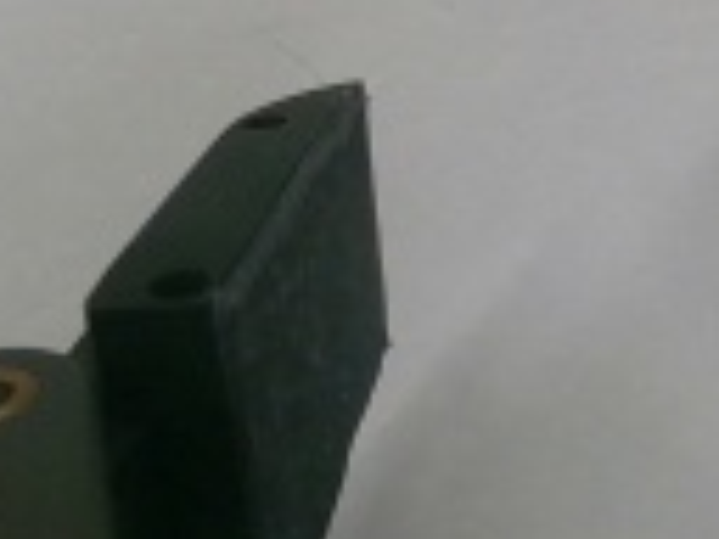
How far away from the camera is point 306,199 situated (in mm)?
91

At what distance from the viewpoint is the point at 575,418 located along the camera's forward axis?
0.129 metres

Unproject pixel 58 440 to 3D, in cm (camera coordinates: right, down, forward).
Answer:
(-1.6, 0.9, 7.3)

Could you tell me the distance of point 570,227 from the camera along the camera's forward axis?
13.9cm

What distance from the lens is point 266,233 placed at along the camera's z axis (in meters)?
0.084

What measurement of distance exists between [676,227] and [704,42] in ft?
0.091

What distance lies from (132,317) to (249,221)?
0.038 feet

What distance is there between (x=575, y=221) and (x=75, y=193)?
0.057 m

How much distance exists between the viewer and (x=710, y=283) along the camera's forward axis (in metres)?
0.134

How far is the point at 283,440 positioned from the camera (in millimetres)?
85

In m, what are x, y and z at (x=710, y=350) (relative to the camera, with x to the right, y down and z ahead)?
(0.039, 0.009, 0.130)

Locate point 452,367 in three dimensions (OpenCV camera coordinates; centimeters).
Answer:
(1.1, 1.1, 13.3)

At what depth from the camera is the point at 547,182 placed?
14.2cm

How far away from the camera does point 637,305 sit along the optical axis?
13.4cm

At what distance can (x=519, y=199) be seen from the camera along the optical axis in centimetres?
14.2

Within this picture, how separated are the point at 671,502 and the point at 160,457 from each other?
0.205 feet

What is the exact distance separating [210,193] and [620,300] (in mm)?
60
